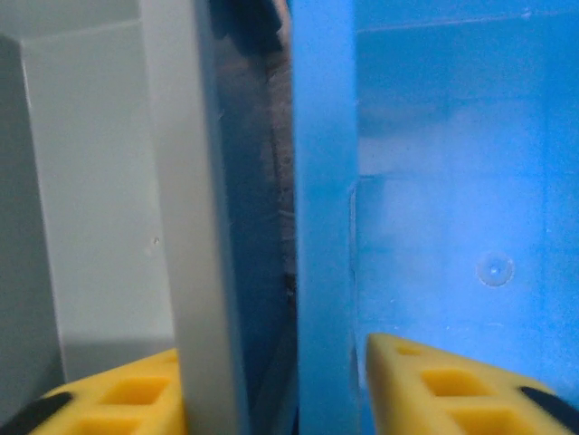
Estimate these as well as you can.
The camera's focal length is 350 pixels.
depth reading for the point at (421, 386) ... 65 millimeters
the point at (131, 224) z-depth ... 184 millimeters
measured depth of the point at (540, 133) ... 151 millimeters
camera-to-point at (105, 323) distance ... 190 millimeters
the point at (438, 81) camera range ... 156 millimeters
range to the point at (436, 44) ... 155 millimeters
